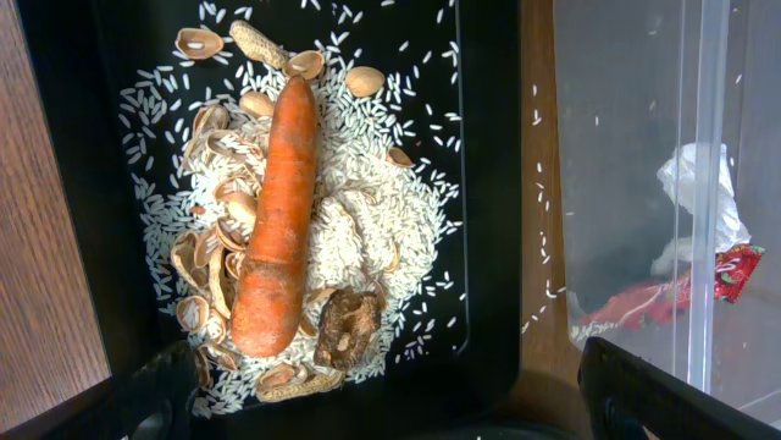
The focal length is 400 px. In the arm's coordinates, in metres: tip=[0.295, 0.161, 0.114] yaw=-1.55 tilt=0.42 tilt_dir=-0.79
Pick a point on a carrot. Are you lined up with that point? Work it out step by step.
Carrot: at (280, 220)
Spot straight below the gripper: (321, 253)
Offset right in the image ≈ -0.020 m
Offset up in the image ≈ 0.019 m
Image right, in the arm's axes = (cos(yaw), sin(yaw)) = (cos(-1.55), sin(-1.55)) = (0.021, -1.000)
Image up, in the arm's axes = (-sin(yaw), cos(yaw)) = (1.000, 0.021)
Move = offset right × image right + offset up × image up = -0.020 × (0.021, -1.000) + 0.019 × (1.000, 0.021) = (0.019, 0.020) m
Goal = tip + move = (0.295, 0.161) + (0.019, 0.020) = (0.314, 0.181) m
Distance to move = √(0.019² + 0.020²) = 0.028 m
Lined up (within 0.02 m)? 0.028 ≥ 0.02, so no
